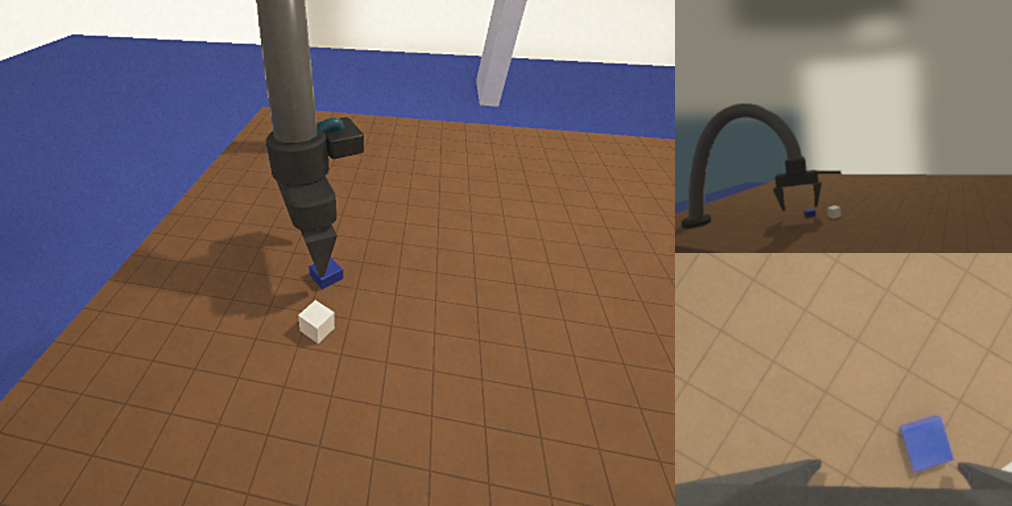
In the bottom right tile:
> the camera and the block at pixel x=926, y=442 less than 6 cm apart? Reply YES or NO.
NO
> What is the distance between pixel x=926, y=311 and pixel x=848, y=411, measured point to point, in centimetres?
11.4 cm
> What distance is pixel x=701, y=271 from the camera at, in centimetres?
21.9 cm
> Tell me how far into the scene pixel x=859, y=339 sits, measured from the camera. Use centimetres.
18.1 cm
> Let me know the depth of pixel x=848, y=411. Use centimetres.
17.6 cm
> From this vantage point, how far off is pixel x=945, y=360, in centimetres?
16.3 cm
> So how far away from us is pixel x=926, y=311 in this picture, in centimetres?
17.1 cm
